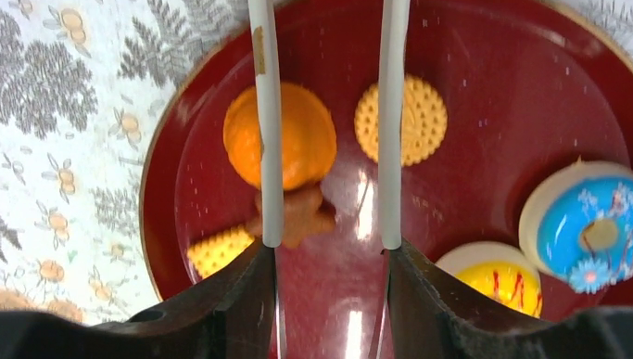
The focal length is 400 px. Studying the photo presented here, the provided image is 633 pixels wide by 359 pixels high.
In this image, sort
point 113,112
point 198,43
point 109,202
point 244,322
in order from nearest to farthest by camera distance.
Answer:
point 244,322 → point 198,43 → point 113,112 → point 109,202

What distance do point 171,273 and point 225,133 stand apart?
106 millimetres

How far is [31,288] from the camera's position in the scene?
0.30 metres

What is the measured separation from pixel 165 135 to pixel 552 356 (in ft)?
0.69

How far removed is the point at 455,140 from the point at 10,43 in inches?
10.04

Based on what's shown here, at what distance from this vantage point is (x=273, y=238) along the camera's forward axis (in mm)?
134

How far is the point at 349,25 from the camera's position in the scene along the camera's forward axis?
0.20m

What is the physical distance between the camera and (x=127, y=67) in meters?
0.23

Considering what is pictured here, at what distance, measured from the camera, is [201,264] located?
26.0 cm

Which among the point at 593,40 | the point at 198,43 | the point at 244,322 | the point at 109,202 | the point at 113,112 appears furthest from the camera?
the point at 109,202

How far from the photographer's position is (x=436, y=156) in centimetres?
22.4

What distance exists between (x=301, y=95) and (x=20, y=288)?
261 millimetres

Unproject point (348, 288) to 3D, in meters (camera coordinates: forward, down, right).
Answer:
(0.266, 0.073, 0.021)

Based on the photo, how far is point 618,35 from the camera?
7.70 inches

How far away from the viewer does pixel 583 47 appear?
188 mm

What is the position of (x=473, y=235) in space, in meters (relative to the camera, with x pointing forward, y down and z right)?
(0.240, 0.034, 0.096)

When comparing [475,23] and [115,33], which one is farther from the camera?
[115,33]

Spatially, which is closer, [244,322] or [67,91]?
[244,322]

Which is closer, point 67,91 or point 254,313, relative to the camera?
point 254,313

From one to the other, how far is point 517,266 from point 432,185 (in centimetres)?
6.6

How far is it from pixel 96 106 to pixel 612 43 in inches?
10.62

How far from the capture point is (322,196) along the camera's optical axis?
0.729 ft

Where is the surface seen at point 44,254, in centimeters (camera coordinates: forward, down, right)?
(28.7, 5.3, -19.1)
